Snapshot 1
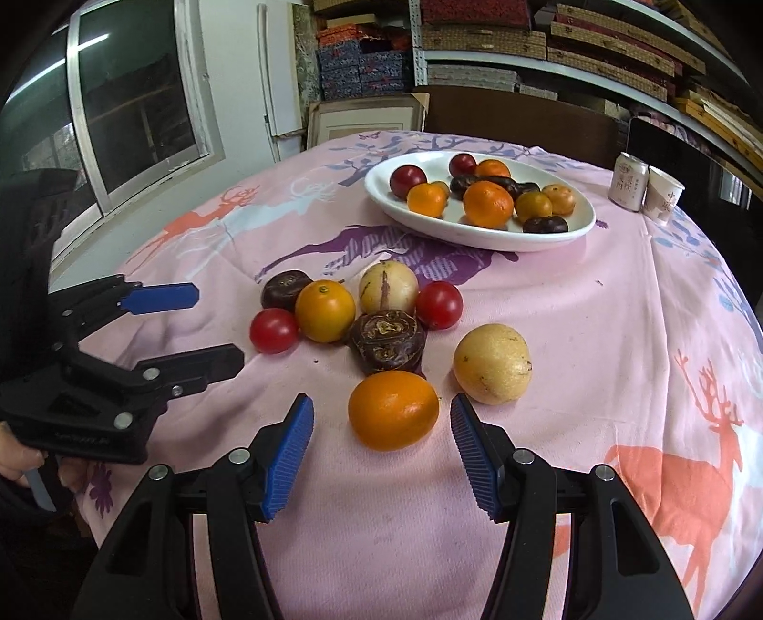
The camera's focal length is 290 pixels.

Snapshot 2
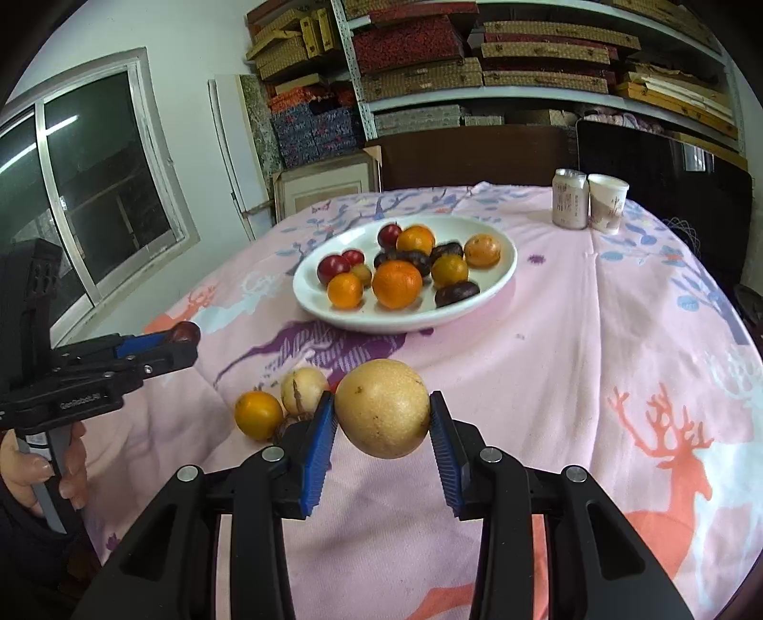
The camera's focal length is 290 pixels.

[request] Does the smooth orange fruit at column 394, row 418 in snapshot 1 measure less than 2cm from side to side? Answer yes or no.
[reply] no
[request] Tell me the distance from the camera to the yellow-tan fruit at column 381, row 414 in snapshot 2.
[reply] Roughly 10.3cm.
